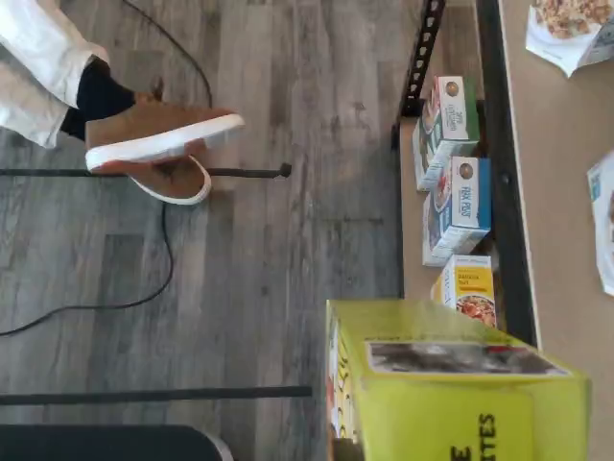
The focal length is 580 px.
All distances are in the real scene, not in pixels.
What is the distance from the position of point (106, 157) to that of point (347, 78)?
58.7 centimetres

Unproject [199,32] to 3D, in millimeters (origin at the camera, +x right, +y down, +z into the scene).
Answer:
(-284, -510, 1423)

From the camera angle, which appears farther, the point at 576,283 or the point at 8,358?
the point at 8,358

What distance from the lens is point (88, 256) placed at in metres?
1.205

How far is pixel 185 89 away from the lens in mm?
1359

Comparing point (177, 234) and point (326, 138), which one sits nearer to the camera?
point (177, 234)

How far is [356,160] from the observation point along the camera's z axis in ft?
4.208

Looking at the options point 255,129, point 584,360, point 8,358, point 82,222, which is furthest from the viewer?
point 255,129

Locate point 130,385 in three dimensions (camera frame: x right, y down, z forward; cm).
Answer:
(-35.1, 27.5, 110.7)

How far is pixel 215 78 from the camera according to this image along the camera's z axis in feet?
4.499

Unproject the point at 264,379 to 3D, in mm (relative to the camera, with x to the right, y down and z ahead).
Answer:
(-97, 265, 1107)

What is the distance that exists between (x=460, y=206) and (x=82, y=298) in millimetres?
763

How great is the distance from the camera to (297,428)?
1.074 metres

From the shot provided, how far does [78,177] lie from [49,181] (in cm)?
6.2

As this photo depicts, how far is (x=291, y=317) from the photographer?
3.779ft

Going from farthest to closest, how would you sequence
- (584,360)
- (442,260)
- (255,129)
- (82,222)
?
(255,129) → (82,222) → (442,260) → (584,360)

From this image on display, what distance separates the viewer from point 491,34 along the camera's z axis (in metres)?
0.523

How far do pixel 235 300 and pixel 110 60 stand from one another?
68.0 cm

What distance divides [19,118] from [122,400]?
1.829ft

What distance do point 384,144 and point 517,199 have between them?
87.1 centimetres

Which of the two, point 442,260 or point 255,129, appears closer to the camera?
point 442,260

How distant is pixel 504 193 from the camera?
479 mm

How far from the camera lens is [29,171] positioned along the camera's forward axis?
50.30 inches
